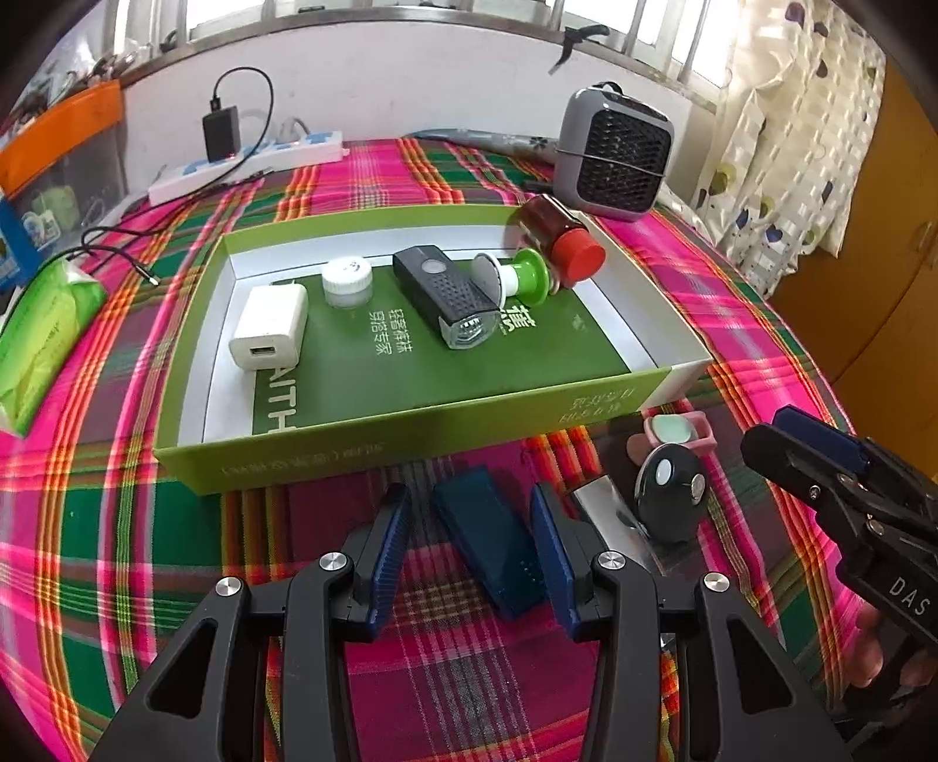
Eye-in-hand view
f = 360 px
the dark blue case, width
1.0 inches
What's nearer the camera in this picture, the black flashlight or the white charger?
the white charger
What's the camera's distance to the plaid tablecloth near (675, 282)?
10.2 inches
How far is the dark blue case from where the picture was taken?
4.4 inches
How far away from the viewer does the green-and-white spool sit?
7.0 inches
